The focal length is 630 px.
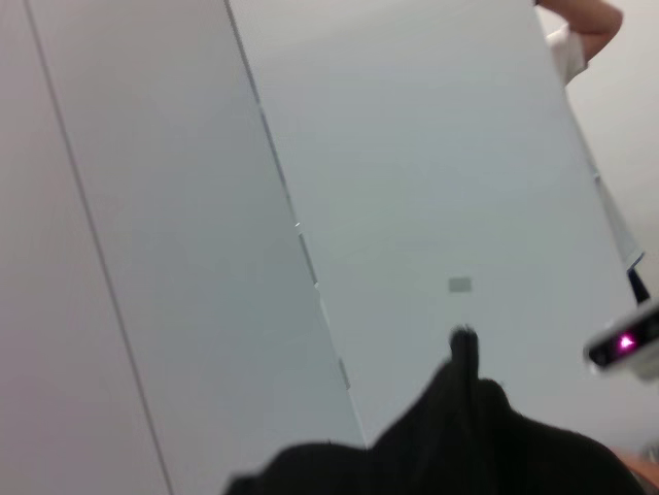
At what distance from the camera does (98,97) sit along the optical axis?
654mm

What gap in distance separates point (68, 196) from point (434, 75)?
0.54 meters

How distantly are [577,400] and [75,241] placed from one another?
2.185 ft

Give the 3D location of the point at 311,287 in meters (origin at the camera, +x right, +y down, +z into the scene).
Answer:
(-0.017, 0.056, 0.951)

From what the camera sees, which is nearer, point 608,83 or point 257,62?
point 257,62

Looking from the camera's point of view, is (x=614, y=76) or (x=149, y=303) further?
(x=614, y=76)

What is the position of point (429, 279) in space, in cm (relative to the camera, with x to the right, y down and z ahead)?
(15.5, 4.3, 90.9)

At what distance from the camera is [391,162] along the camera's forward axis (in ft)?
3.02

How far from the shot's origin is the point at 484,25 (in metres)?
0.87

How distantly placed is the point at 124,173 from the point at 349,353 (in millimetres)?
449

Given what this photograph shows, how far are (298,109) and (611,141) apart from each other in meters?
1.16

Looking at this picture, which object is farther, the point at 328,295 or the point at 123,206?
the point at 328,295

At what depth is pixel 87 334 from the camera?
22.01 inches

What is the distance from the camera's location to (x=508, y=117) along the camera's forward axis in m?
0.87

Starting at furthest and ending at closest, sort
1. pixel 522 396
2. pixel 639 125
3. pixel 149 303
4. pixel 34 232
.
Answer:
pixel 639 125 > pixel 522 396 > pixel 149 303 > pixel 34 232

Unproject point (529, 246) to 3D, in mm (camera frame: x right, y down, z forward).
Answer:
(284, -5, 864)

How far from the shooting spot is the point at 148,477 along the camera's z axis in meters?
0.58

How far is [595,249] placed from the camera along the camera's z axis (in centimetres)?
84.0

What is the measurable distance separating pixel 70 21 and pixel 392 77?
44.9 cm

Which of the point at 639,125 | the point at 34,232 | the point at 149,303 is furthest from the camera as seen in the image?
the point at 639,125

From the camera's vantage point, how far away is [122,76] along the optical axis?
2.294 feet

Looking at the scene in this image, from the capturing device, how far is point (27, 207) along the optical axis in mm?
536

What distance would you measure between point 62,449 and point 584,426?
662 mm
